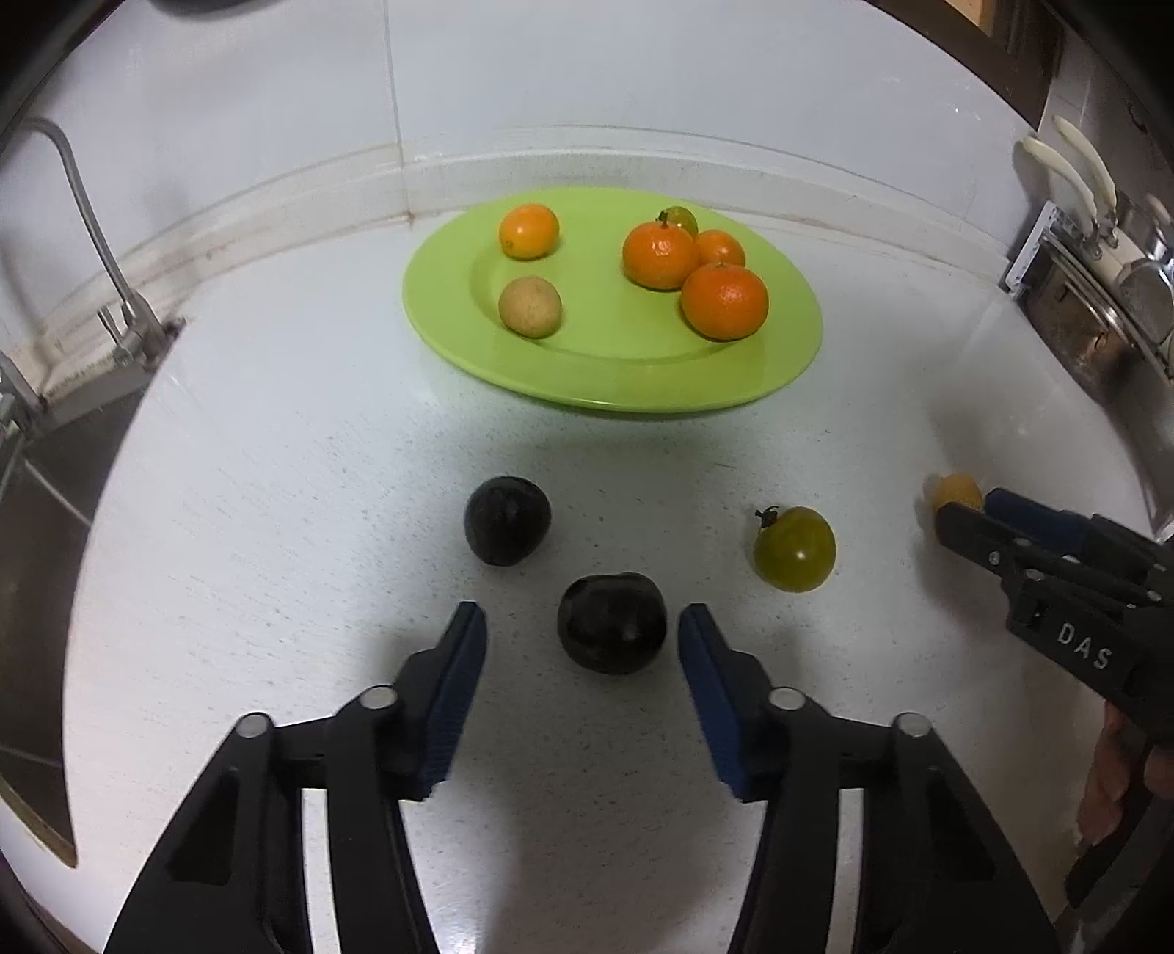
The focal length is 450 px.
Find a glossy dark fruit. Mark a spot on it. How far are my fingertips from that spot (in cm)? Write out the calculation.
Where the fingertips would meet: at (581, 615), depth ≈ 13.1 cm
Glossy dark fruit: at (613, 621), depth ≈ 11.0 cm
Ahead = object depth − fingertip depth = 11.0 − 13.1 = -2.1 cm
Right of the fingertips ≈ 0.8 cm
Down from the fingertips ≈ -0.4 cm
Total distance = √(ahead² + right² + down²) = √((-2.1)² + 0.8² + (-0.4)²) = 2.3 cm
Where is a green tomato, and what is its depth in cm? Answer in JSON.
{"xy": [797, 541], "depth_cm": 12.5}
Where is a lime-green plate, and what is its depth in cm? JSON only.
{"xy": [625, 349], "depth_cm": 18.9}
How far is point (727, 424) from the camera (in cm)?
17.7
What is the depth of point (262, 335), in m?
0.20
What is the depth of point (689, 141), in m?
0.26
